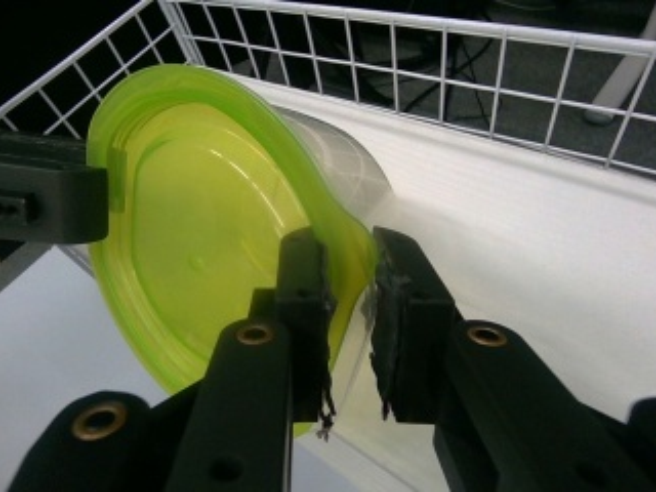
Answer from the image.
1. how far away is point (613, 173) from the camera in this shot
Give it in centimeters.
19.5 cm.
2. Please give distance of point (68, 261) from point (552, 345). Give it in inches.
20.1 in.
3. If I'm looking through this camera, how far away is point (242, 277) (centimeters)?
13.0 cm.
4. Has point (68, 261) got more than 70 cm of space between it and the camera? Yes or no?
No.
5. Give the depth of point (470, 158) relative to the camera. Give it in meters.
0.214 m.
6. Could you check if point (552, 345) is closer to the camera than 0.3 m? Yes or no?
Yes.
